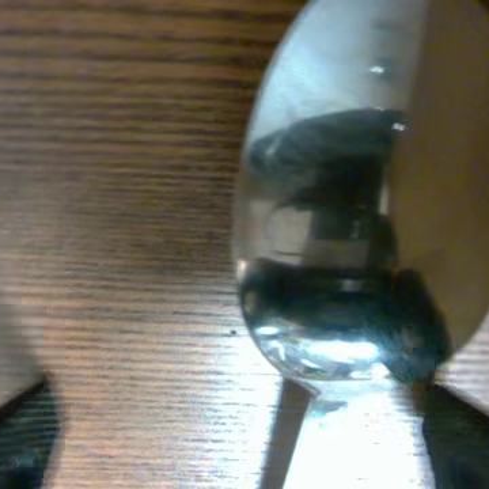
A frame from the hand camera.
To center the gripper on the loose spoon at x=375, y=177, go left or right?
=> Right
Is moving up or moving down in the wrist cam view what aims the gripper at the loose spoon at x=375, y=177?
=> Up
